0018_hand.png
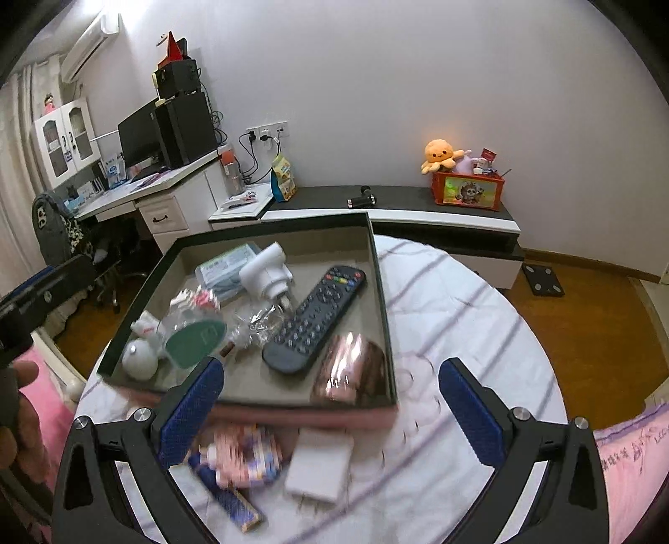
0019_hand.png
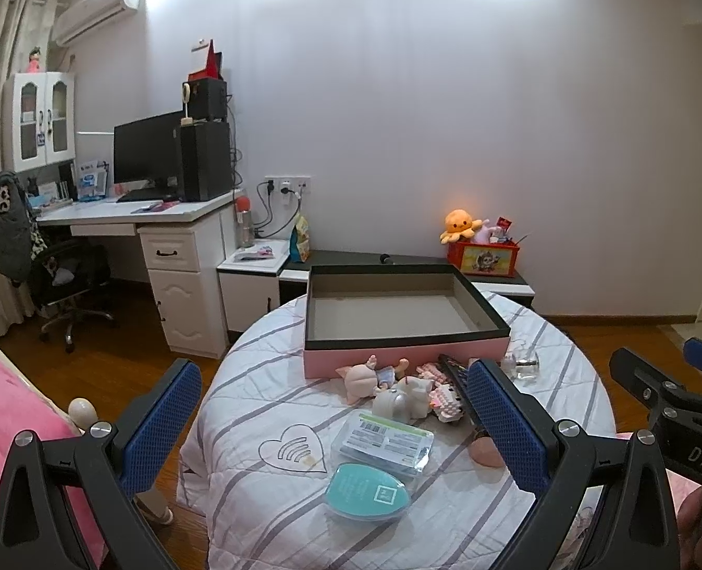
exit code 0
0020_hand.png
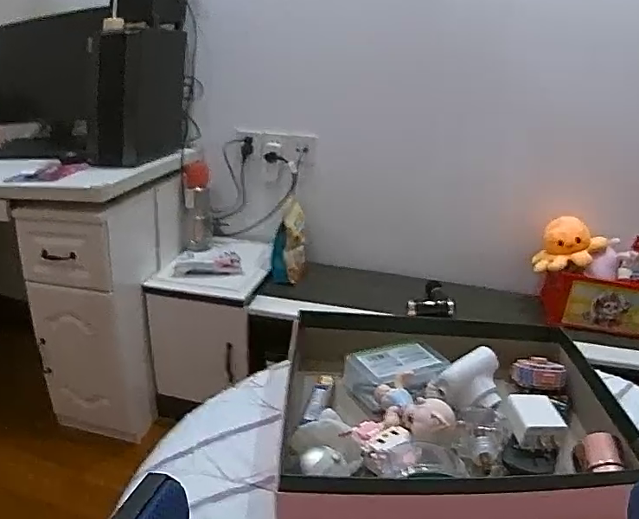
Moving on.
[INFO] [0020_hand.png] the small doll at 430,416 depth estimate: 15.2 in
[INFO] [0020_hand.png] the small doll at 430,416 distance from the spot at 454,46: 49.9 in
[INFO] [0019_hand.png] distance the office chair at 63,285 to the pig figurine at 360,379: 70.7 in
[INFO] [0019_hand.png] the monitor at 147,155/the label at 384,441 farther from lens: The monitor
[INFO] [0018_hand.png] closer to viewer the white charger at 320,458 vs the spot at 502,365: The white charger at 320,458
